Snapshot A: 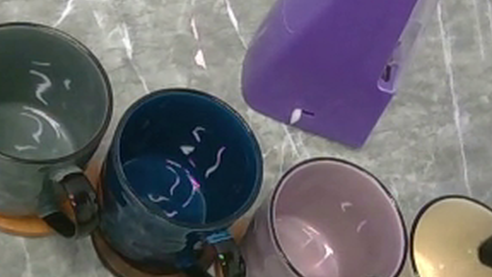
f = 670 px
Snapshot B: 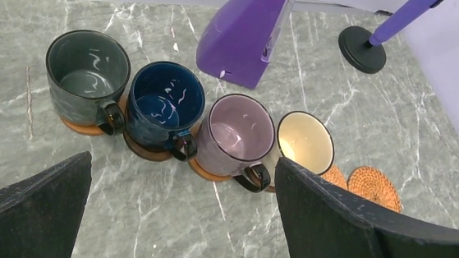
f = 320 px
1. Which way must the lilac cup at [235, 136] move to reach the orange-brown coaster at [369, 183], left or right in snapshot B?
Right
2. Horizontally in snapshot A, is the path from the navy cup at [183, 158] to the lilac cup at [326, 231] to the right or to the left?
Right
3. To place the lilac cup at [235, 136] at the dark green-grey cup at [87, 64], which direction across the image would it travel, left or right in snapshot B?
Left
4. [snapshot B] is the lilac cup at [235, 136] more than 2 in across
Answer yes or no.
Yes
